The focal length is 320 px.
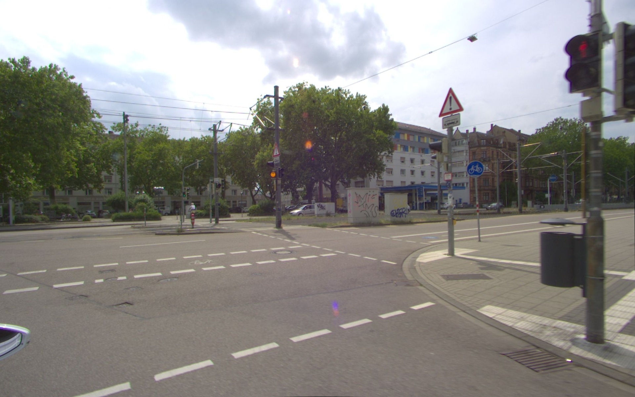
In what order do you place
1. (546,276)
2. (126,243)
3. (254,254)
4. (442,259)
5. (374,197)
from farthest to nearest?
(374,197), (126,243), (254,254), (442,259), (546,276)

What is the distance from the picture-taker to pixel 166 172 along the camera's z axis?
6062 centimetres

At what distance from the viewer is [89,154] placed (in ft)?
196

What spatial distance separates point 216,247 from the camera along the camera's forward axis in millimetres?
11233

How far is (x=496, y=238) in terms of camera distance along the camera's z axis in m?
13.6

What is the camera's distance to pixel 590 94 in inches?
135

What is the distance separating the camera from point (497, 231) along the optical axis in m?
16.6

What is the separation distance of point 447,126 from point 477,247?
4.06 metres

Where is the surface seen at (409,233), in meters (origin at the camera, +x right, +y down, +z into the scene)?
(4.48, 1.34, 15.85)

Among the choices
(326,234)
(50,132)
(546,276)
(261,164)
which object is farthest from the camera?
(261,164)

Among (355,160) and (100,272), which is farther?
(355,160)

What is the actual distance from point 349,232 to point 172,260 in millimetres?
9106

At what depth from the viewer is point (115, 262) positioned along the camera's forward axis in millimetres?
8450

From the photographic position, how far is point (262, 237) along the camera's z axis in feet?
45.1

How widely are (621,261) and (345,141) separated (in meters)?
52.5

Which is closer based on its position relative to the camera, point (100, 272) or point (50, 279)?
point (50, 279)

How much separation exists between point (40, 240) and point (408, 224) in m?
18.9

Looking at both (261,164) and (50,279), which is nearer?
(50,279)

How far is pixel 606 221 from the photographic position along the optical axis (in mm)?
3458

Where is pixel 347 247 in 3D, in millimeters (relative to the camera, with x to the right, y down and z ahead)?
(1025, 1417, 11113)

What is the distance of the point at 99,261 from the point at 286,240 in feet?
20.8

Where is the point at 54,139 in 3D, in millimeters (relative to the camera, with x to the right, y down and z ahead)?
(-24879, -5907, 30616)

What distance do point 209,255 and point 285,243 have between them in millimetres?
3142
